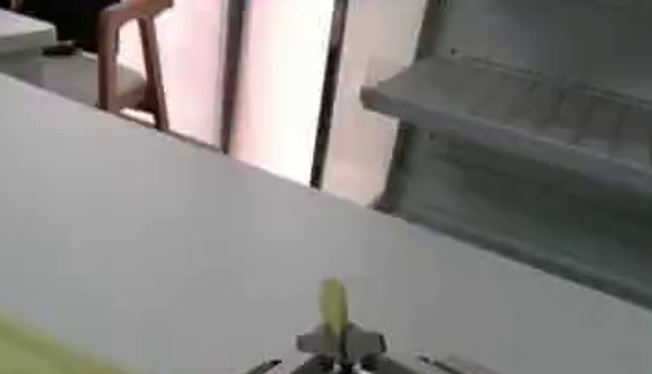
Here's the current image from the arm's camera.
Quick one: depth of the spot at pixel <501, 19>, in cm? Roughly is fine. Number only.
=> 129
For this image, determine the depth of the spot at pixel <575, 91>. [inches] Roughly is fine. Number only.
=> 48
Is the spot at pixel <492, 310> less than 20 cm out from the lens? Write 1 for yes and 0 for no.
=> 0
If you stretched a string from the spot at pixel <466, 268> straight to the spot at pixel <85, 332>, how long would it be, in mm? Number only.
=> 265
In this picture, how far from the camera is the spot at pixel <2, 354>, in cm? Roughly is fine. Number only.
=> 31
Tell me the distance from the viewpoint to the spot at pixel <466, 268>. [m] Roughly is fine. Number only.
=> 0.45
